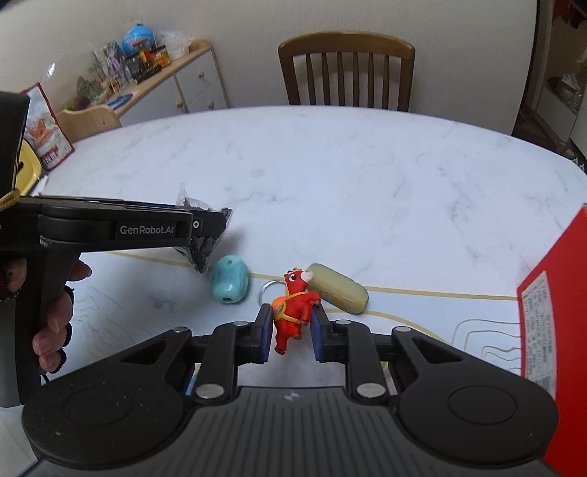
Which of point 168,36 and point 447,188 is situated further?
point 168,36

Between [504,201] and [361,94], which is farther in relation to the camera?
[361,94]

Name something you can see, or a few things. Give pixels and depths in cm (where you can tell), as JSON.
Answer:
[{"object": "pale mat", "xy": [147, 293], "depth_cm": 23.1}, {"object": "bag", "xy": [200, 252], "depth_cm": 19.7}, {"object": "red box", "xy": [554, 323]}, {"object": "wooden chair", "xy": [346, 43], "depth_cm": 69.6}, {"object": "red toy figure keychain", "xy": [294, 316], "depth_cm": 13.5}]

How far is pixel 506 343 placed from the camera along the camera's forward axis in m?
0.16

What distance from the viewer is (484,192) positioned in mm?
248

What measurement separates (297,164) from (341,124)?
108mm

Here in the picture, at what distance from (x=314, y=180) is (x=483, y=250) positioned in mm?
188

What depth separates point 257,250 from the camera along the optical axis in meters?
0.24

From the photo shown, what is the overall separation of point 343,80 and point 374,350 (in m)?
0.98

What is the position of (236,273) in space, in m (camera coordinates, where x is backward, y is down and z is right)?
(-0.206, 0.022, -0.042)

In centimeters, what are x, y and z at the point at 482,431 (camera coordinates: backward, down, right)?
(-3.5, 3.8, 3.9)

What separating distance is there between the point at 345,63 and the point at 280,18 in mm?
295

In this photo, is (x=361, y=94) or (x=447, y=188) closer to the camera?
(x=447, y=188)

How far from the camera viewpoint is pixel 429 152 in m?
0.30

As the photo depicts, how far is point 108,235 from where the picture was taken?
0.10m

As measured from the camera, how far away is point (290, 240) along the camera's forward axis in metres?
0.25

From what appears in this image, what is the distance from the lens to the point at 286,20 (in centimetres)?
73.7

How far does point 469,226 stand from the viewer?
0.23m
